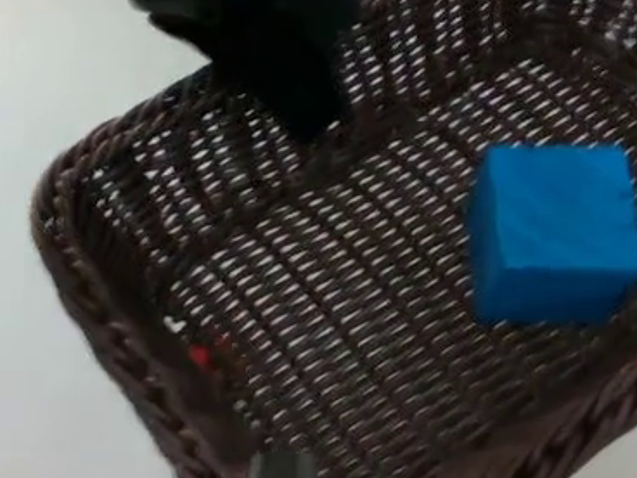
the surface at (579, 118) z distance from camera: 512 millimeters.
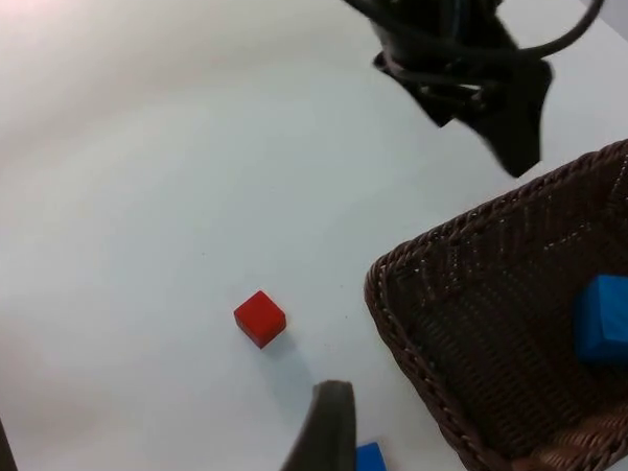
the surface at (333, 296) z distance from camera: 525 millimeters.
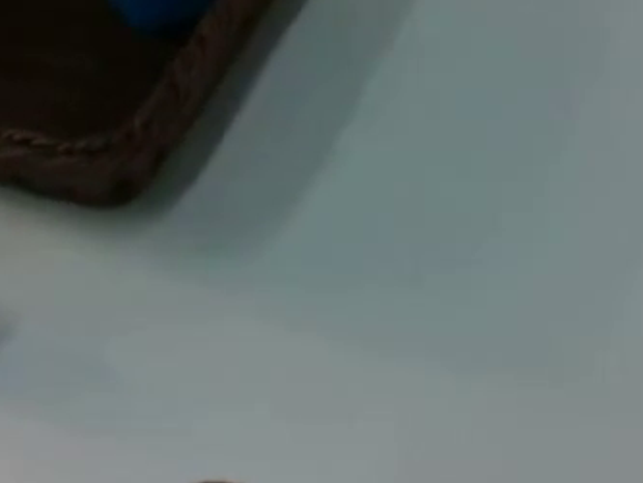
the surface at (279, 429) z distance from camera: 448 millimeters.
